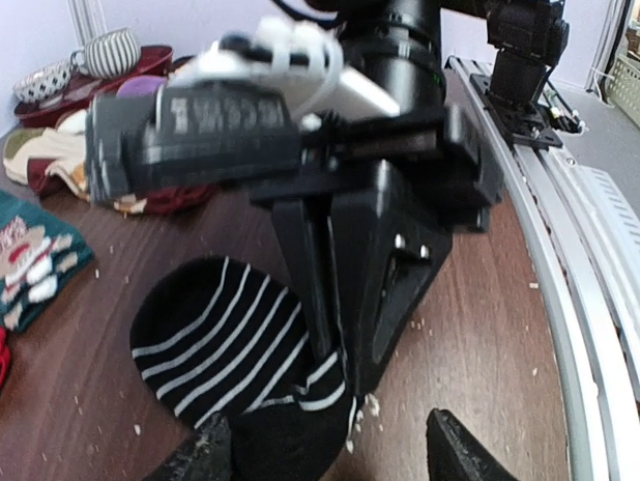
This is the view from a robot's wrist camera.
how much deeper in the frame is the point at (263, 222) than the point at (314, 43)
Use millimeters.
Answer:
141
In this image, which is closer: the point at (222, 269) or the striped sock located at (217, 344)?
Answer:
striped sock located at (217, 344)
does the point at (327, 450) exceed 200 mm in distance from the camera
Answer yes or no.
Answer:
No.
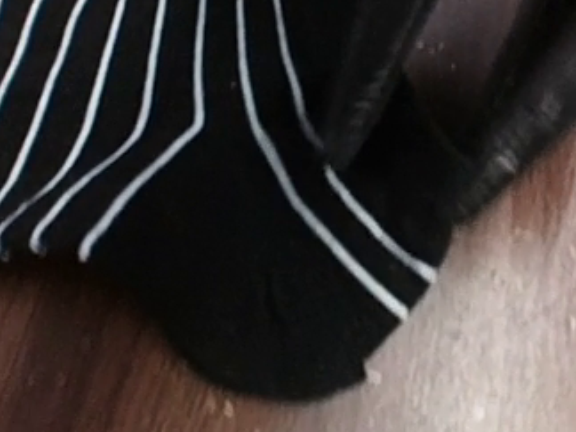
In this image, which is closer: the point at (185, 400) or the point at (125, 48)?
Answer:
point at (185, 400)
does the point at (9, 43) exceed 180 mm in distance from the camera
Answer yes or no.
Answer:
No.
